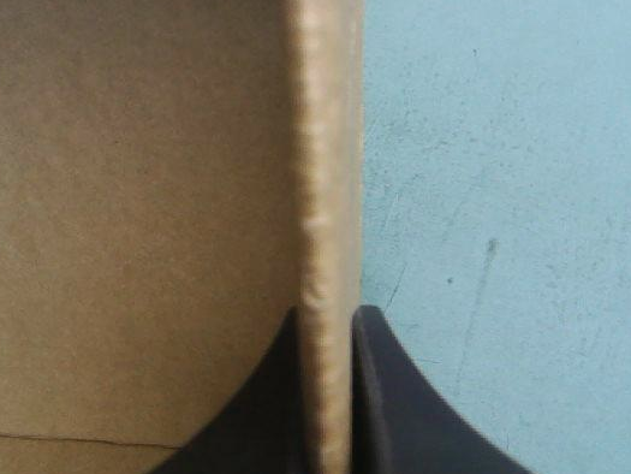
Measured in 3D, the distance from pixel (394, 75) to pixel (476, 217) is 12 cm.
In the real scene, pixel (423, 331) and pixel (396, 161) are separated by 12 cm, point to point.
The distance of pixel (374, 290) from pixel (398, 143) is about 11 cm.
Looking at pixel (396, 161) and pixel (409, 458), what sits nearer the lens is pixel (409, 458).
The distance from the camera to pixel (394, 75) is 43 cm.
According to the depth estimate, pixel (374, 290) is 40 cm from the camera.
